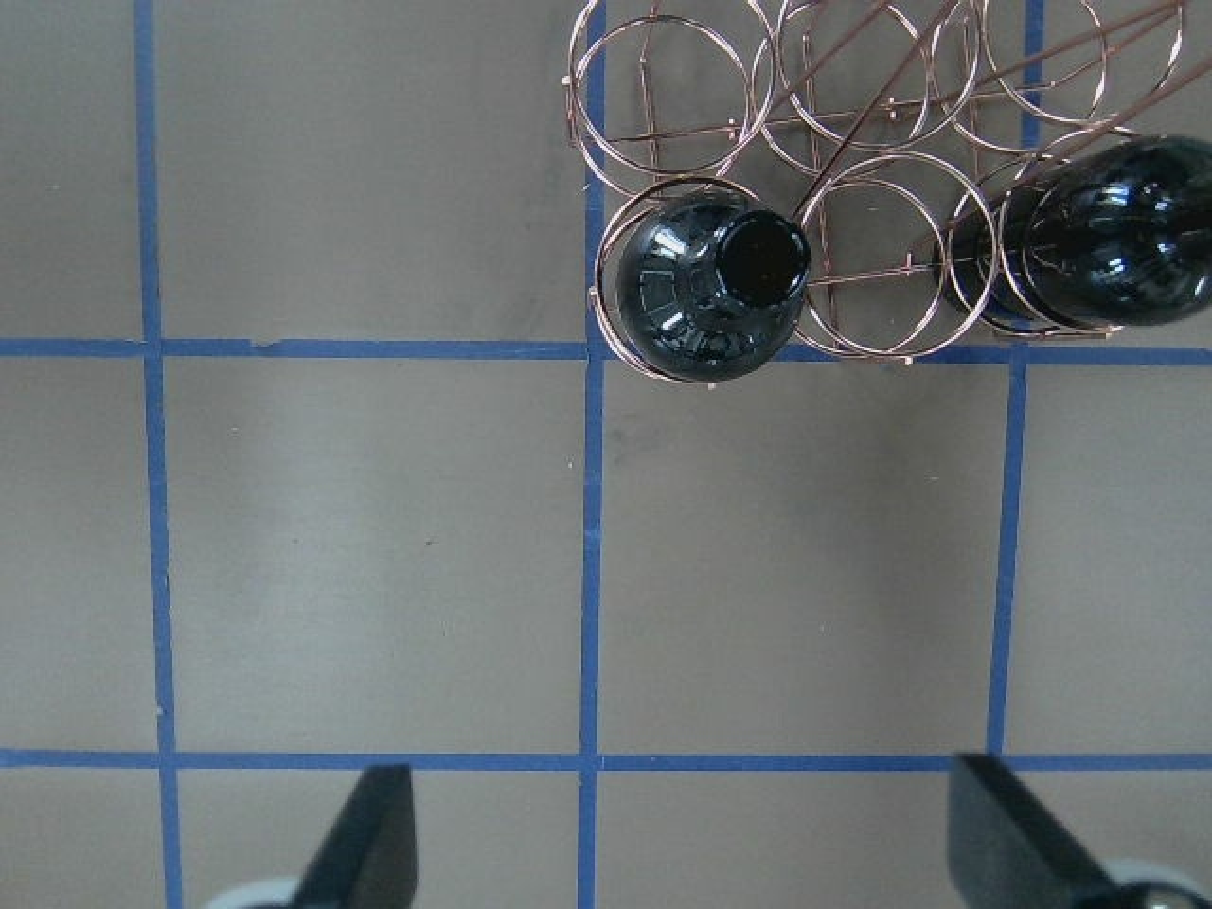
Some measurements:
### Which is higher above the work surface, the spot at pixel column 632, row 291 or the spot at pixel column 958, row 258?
The spot at pixel column 632, row 291

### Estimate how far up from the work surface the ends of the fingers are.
338 mm

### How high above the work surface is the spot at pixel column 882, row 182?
16 mm

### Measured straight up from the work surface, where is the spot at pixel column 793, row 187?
0 mm

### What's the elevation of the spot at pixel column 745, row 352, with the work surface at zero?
155 mm

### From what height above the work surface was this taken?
490 mm

